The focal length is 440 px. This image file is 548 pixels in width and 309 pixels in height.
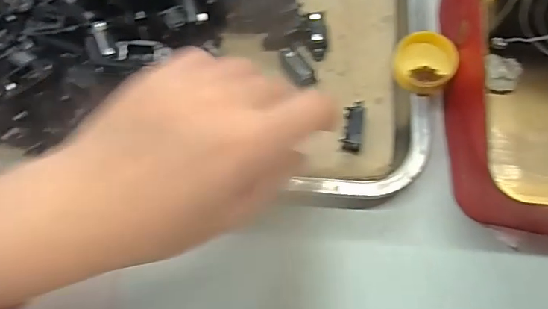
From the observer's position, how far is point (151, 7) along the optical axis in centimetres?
29.7

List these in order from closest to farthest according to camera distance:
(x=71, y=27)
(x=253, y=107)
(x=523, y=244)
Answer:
1. (x=253, y=107)
2. (x=523, y=244)
3. (x=71, y=27)

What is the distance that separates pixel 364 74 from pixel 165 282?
19.8 cm

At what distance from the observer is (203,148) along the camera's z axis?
17.3cm

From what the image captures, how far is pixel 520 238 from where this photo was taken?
0.28 m

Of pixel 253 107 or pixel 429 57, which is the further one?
pixel 429 57

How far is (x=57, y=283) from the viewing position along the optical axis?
0.17m

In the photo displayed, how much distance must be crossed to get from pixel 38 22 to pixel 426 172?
0.948 ft

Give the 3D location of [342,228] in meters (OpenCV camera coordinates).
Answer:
(0.049, 0.052, 0.310)

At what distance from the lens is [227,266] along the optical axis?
0.31m

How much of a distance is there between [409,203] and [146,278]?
18.3 cm

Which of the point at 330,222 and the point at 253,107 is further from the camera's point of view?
the point at 330,222

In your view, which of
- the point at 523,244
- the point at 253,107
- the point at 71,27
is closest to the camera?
the point at 253,107

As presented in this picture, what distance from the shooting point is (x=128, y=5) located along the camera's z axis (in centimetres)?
29.6

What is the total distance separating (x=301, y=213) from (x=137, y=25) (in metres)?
0.17

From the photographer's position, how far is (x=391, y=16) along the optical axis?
32.5cm

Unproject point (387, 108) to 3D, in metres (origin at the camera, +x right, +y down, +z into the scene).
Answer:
(0.080, -0.032, 0.303)

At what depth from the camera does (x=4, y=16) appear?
31.8cm

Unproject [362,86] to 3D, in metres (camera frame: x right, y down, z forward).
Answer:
(0.064, -0.049, 0.310)

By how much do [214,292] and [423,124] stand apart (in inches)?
7.15

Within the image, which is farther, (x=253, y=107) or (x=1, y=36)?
(x=1, y=36)

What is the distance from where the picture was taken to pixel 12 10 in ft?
1.05

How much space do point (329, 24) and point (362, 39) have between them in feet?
0.09
